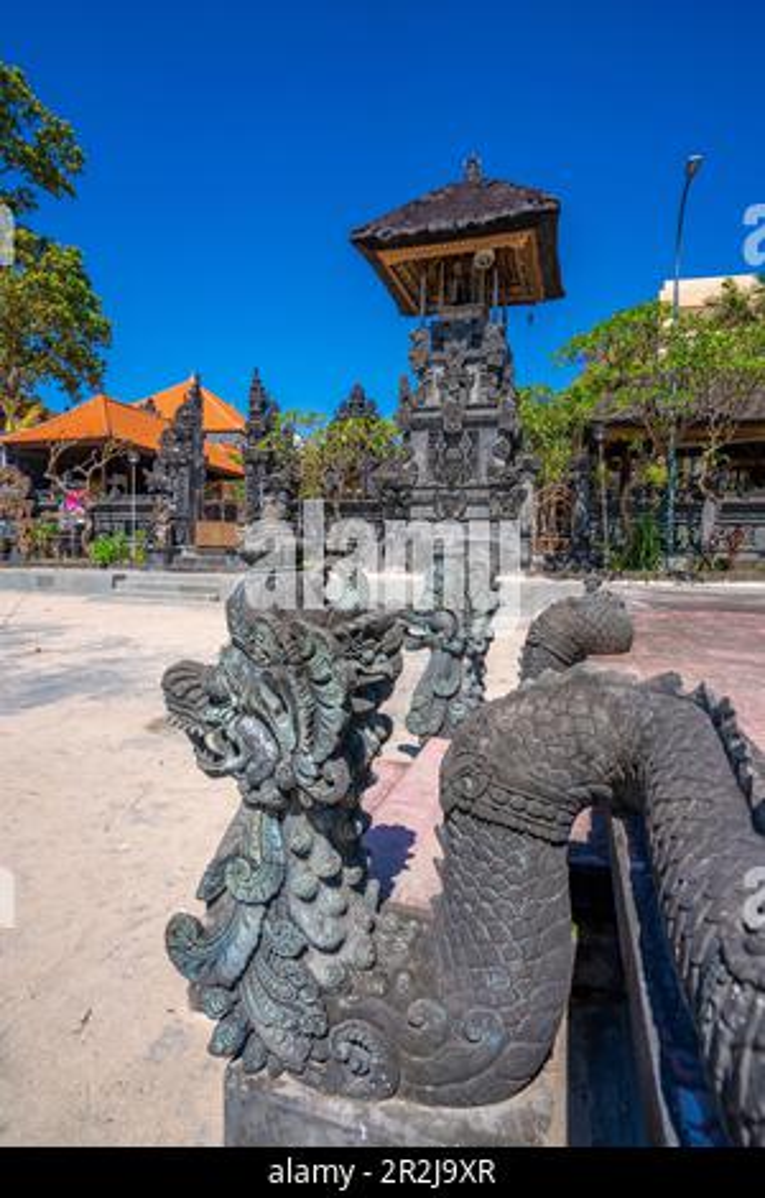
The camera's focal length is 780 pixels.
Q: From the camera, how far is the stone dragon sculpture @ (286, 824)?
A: 188.9 cm
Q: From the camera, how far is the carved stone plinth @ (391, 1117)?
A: 179.0 cm
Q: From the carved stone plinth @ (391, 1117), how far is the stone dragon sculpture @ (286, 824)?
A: 70.1 cm
